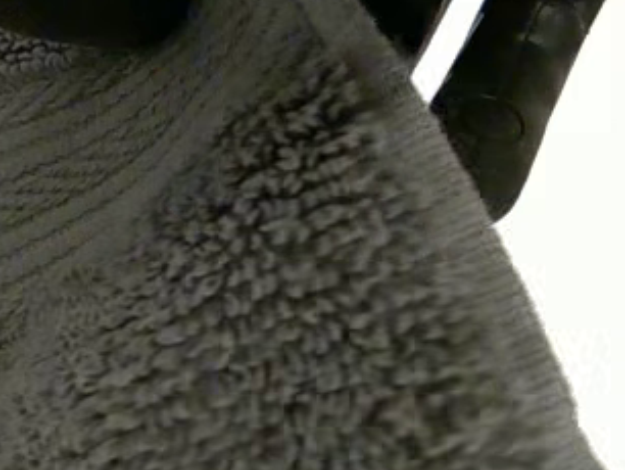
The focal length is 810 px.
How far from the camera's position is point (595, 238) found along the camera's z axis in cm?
43.5

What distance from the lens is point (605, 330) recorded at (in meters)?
0.41

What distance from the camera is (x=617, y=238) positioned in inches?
17.71

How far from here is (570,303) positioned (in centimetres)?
40.0

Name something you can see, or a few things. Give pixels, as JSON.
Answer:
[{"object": "towel", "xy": [76, 415]}]

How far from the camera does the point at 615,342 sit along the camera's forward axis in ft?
1.36

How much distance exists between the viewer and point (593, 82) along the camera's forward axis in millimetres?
491

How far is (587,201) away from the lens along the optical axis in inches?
17.42

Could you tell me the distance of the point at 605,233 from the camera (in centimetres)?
44.3
